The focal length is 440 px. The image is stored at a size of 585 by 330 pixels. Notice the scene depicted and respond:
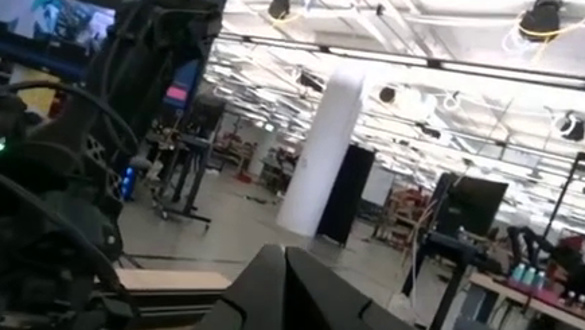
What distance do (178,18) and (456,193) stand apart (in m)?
3.46

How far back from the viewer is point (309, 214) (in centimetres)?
570.1

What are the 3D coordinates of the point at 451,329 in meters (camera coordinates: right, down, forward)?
(1.150, 1.205, 3.280)

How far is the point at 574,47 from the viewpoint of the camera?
408.4 cm

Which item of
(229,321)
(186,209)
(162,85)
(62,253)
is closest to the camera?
(229,321)

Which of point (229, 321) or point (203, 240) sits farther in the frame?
point (203, 240)

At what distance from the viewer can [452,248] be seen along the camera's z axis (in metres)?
3.40

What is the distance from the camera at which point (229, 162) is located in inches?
225.21

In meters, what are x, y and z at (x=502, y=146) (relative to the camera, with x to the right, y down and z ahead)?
(2.288, -0.197, 5.120)

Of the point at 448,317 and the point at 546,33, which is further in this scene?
the point at 546,33

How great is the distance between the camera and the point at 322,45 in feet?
16.85

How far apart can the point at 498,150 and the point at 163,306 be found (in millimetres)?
5166

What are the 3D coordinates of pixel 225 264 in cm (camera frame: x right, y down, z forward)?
(-61.1, 89.6, 385.1)

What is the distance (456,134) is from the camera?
17.249ft

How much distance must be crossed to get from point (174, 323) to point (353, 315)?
55.5 centimetres

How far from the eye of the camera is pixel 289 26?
5215 mm

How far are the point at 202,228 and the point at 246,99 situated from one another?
1811 mm

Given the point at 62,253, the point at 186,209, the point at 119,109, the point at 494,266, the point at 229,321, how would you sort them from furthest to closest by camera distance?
the point at 186,209 > the point at 494,266 > the point at 119,109 > the point at 62,253 > the point at 229,321

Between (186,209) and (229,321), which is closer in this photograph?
(229,321)

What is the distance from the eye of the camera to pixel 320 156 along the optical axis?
222.54 inches

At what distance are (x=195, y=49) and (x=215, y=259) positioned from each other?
11.766 ft

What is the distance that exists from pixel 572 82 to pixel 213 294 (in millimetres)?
4399

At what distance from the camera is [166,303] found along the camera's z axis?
23.25 inches
